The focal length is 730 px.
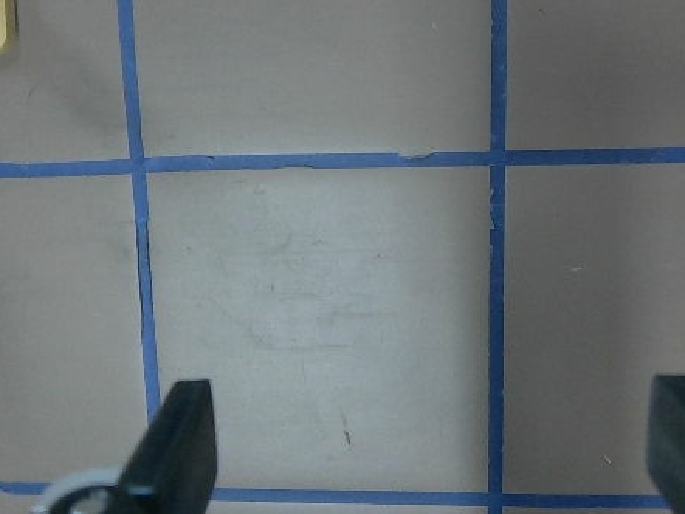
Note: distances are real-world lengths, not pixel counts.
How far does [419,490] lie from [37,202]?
33.0 centimetres

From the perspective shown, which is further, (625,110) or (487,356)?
(487,356)

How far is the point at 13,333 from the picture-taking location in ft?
1.73

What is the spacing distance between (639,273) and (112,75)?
0.37 metres

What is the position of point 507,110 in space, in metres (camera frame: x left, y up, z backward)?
(-0.105, 0.093, -0.453)

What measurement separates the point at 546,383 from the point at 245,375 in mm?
205

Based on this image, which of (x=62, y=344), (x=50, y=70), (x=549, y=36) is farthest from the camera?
(x=62, y=344)

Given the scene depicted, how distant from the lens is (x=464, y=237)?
1.552 ft

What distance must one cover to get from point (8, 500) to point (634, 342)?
1.514 feet

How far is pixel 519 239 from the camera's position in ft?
1.54

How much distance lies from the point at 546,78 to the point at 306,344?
237mm

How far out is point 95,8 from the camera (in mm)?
473

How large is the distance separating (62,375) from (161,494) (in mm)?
450

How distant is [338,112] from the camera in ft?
1.53

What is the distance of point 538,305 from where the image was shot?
0.48 meters

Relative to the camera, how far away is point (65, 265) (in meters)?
0.51

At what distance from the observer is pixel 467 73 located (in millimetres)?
451

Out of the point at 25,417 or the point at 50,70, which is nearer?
the point at 50,70

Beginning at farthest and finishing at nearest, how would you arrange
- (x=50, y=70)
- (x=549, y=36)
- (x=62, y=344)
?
(x=62, y=344) > (x=50, y=70) > (x=549, y=36)

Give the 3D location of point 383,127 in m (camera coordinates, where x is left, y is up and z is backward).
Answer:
(-0.027, 0.084, -0.465)

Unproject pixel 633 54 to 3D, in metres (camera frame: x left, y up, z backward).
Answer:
(-0.180, 0.126, -0.436)

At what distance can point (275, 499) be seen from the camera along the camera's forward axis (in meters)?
0.53
